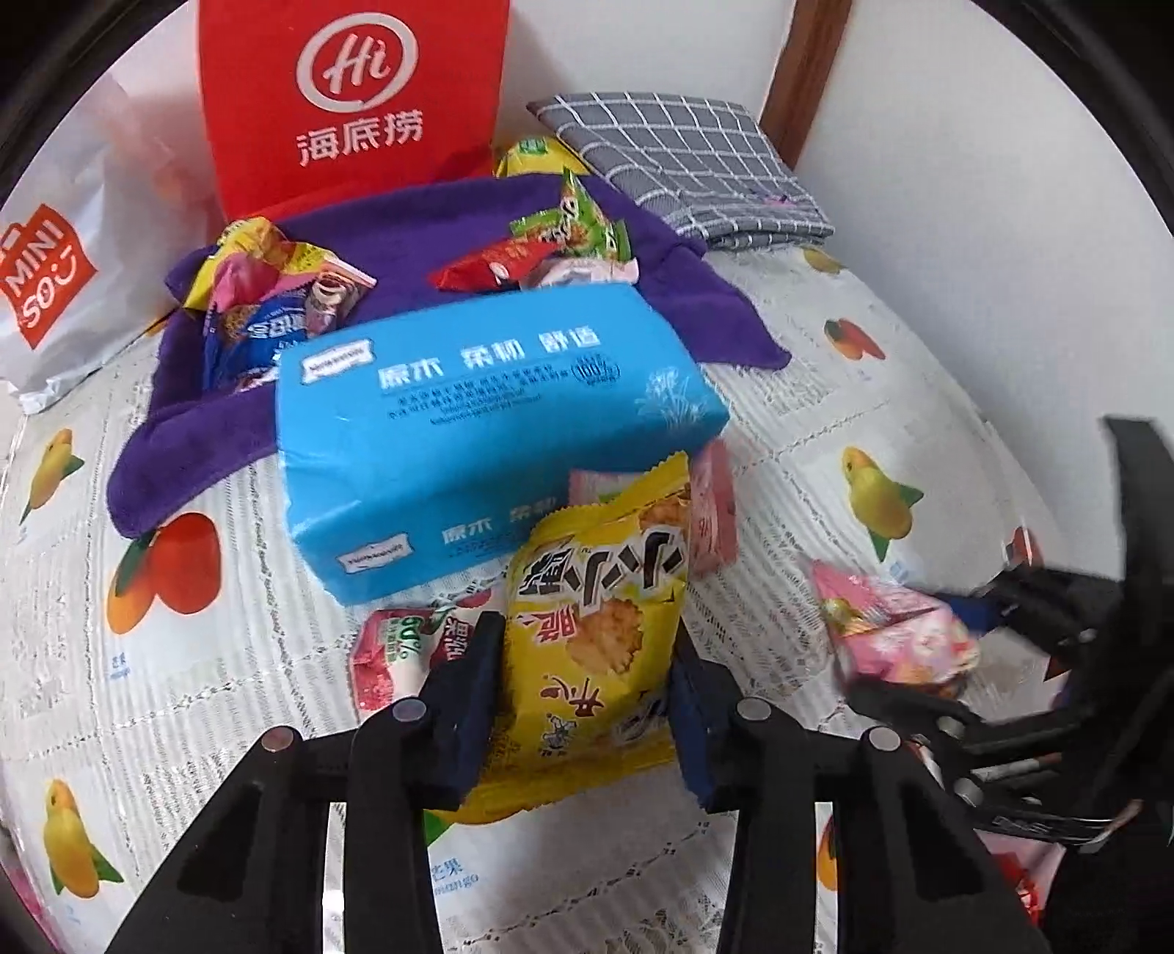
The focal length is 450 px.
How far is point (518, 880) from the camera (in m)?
0.111
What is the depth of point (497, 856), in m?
0.115
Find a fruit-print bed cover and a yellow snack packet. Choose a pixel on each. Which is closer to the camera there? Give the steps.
Fruit-print bed cover: at (882, 488), depth ≈ 22.8 cm
Yellow snack packet: at (596, 581), depth ≈ 10.1 cm
Depths: 10.1 < 22.8
Closer to the camera: yellow snack packet
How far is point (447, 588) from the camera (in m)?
0.162
